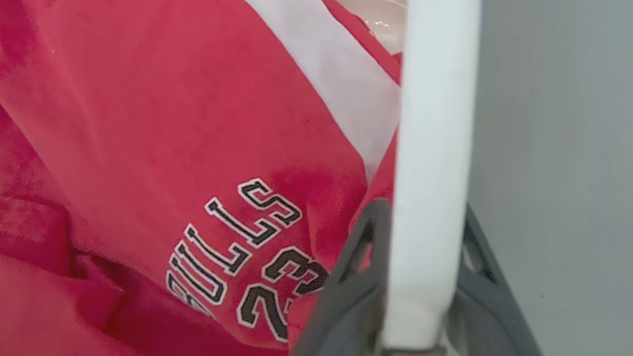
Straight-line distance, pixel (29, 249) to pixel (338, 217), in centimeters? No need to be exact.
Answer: Roughly 13 cm
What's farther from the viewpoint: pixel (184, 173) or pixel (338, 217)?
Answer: Pixel (184, 173)
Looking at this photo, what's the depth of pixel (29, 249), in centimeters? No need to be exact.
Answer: Roughly 20 cm
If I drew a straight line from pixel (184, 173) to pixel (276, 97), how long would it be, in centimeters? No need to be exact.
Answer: Roughly 4 cm
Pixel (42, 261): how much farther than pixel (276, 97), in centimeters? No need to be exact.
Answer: Roughly 4 cm
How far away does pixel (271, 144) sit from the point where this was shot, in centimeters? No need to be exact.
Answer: Roughly 16 cm
